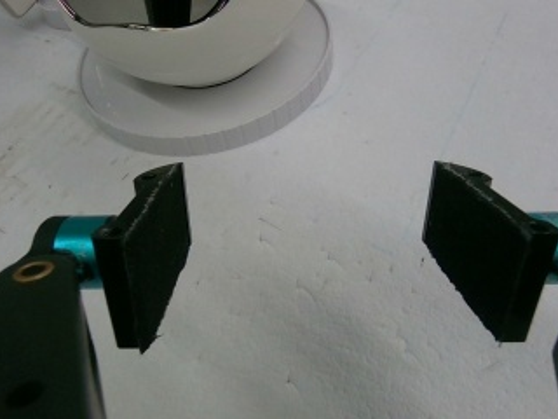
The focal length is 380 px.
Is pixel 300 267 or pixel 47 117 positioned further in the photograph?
pixel 47 117

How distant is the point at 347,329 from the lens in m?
0.157

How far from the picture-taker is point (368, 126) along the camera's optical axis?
21.4cm

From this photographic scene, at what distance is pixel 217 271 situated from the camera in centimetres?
17.6

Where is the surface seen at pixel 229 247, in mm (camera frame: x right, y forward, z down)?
(-24, 182, 18)

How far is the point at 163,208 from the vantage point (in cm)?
9.4

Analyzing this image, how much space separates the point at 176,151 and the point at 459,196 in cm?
16.1

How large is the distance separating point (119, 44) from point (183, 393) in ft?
0.508

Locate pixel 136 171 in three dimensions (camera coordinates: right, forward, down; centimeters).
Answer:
(-8.0, 21.2, -2.1)

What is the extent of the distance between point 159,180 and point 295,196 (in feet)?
0.343

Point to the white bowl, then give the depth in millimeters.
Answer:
[185,32], 163 millimeters

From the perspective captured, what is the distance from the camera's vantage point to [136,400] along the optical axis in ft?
0.491

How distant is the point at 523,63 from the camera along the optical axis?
22.9 cm

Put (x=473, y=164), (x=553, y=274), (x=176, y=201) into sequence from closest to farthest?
(x=553, y=274) < (x=176, y=201) < (x=473, y=164)

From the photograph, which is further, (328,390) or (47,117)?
(47,117)

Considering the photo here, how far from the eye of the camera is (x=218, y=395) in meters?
0.148

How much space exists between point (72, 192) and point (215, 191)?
0.082 metres

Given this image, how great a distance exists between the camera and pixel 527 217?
3.03 inches
